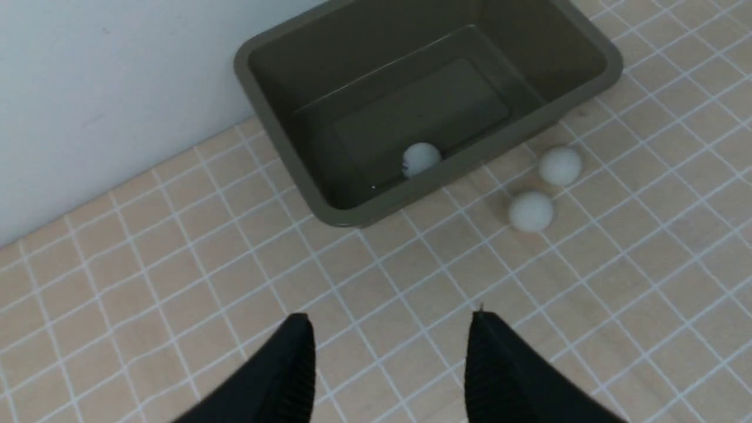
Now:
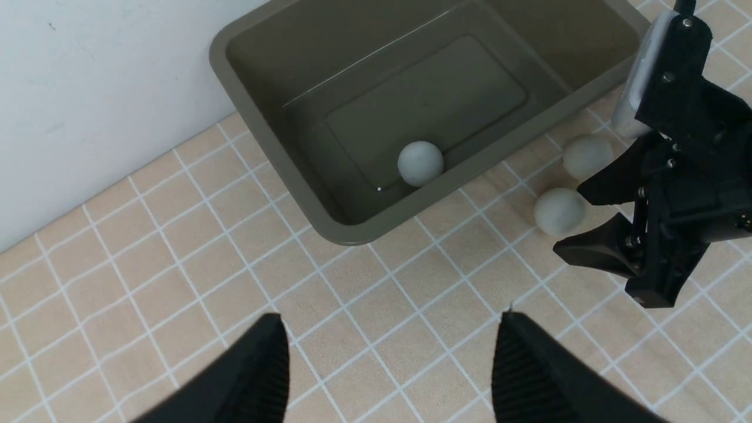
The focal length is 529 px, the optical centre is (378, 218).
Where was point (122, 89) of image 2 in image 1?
[151, 88]
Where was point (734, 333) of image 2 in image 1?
[680, 324]
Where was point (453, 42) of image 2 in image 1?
[445, 63]
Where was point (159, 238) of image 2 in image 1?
[175, 223]
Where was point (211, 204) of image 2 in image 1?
[224, 195]
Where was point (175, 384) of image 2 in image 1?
[178, 351]
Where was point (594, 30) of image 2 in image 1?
[566, 55]
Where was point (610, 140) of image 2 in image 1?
[581, 151]
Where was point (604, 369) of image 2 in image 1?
[562, 350]
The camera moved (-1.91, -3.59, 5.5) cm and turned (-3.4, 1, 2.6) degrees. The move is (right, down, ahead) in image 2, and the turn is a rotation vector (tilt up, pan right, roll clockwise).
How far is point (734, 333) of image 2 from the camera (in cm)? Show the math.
Same point in image 1: (680, 324)
Lens distortion: small
Without the rotation = (680, 324) rotated by (3.4, -1, -2.6) degrees = (669, 278)
Shift in x = 669 − 734 = -65 px
Pixels from centre = 669 − 378 = 291 px
Depth = (focal length × move right − pixels from centre × move ahead) / shift = (529 × (-1.91) − 291 × 5.5) / (-65) = (-1010.39 − 1600.5) / (-65) = -2610.89 / (-65) = 40.2 cm
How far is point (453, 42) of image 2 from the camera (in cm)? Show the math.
Same point in image 1: (445, 63)
Lens distortion: small
Without the rotation = (445, 63) rotated by (3.4, -1, -2.6) degrees = (429, 26)
Shift in x = 429 − 453 = -24 px
Pixels from centre = 429 − 378 = 51 px
Depth = (focal length × move right − pixels from centre × move ahead) / shift = (529 × (-1.91) − 51 × 5.5) / (-24) = (-1010.39 − 280.5) / (-24) = -1290.89 / (-24) = 53.8 cm
